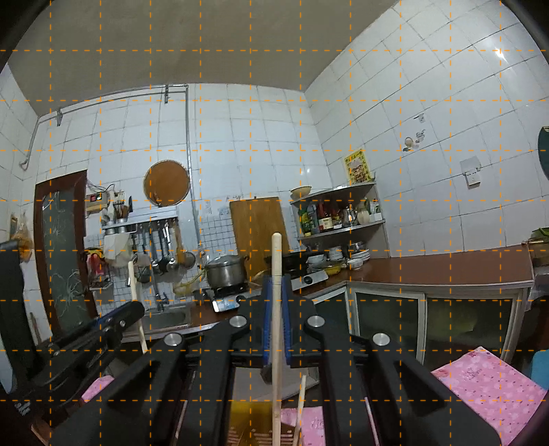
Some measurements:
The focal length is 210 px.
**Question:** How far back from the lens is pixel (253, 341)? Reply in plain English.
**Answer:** Maybe 0.07 metres.

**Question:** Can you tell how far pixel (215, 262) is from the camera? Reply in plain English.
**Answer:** Its depth is about 1.16 metres.

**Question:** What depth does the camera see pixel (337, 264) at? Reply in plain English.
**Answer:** That's 1.48 metres.

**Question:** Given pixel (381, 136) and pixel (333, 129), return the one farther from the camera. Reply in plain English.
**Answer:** Farther: pixel (333, 129)

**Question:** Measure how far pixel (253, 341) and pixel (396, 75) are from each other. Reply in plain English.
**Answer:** Estimated: 1.83 metres.

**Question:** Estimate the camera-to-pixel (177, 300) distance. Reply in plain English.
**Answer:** Depth: 1.30 metres.

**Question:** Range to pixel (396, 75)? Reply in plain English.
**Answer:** Estimated at 1.11 metres.

